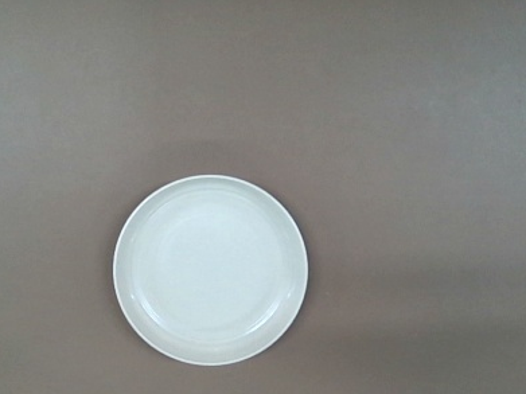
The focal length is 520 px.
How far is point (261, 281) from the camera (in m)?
0.550
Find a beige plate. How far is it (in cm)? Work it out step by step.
Pixel: (209, 272)
Endpoints: (112, 270), (308, 270)
Apparent size = 308 - 112 = 196 px
Actual size ~ 20.1 cm
Depth = focal length * actual size / apparent size = 520 * 20.1 / 196 = 53.3 cm
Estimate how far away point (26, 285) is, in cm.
55.9
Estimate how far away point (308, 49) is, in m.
0.523
